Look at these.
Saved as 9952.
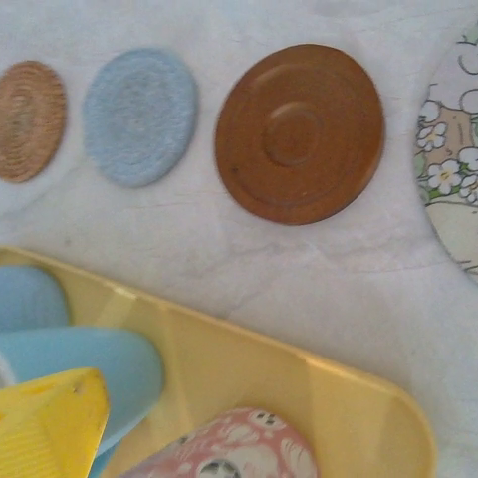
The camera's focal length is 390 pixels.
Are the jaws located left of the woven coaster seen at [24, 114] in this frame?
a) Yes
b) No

b

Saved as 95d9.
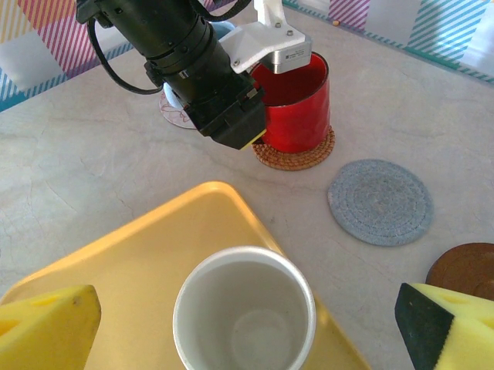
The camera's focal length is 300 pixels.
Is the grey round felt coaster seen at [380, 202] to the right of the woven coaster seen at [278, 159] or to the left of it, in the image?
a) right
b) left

a

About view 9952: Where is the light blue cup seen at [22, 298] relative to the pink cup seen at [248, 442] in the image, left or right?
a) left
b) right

a

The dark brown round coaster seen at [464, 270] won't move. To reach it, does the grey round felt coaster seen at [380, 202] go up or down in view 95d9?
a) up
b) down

b

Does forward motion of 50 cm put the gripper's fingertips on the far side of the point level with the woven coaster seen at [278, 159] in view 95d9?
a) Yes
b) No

a

